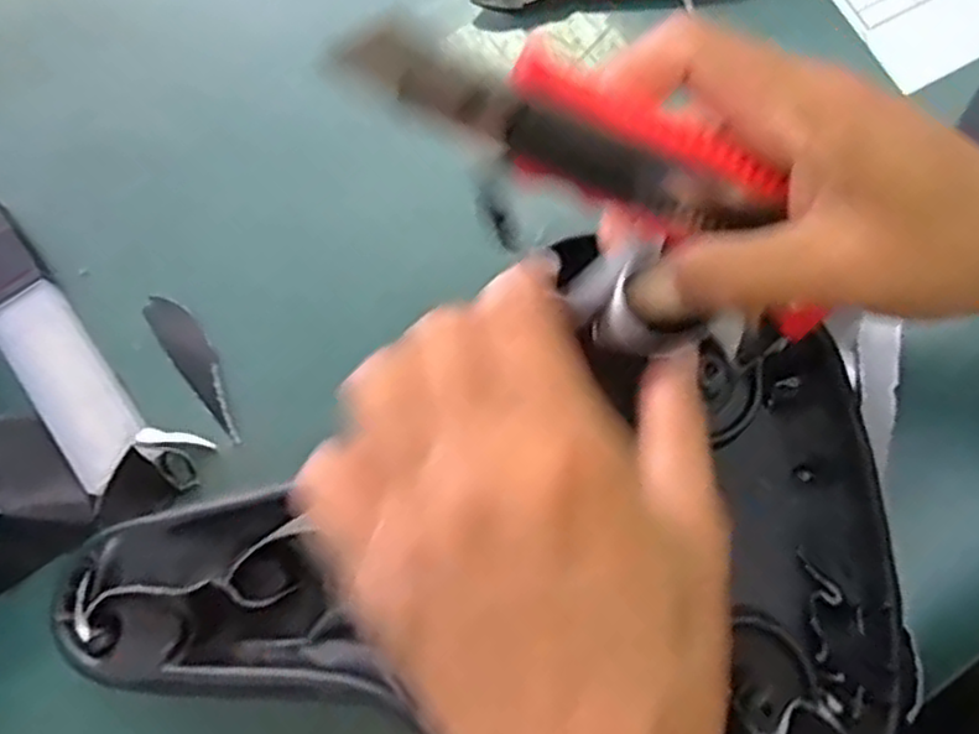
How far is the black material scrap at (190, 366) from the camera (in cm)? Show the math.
Edge pixels: (147, 300), (240, 437)
Real size ≈ 6.2 cm
Apparent size = √((240 − 147)² + (437 − 300)²) = 166 px
Focal length ≈ 840 px
Depth = focal length × real size ÷ apparent size = 840 × 6.2 ÷ 166 = 31.4 cm
